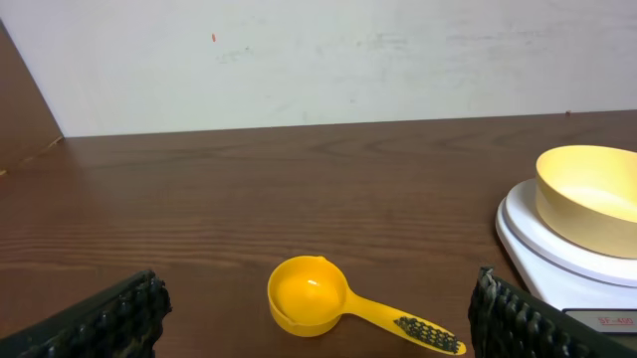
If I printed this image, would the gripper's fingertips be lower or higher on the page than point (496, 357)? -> Higher.
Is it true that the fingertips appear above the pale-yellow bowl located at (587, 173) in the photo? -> No.
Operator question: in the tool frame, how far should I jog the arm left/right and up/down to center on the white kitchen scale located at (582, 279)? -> Right by 20.8 centimeters, then down by 11.1 centimeters.
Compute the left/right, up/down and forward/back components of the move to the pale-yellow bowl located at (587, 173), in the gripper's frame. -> Right by 25.4 centimeters, then down by 5.7 centimeters, then forward by 20.5 centimeters.
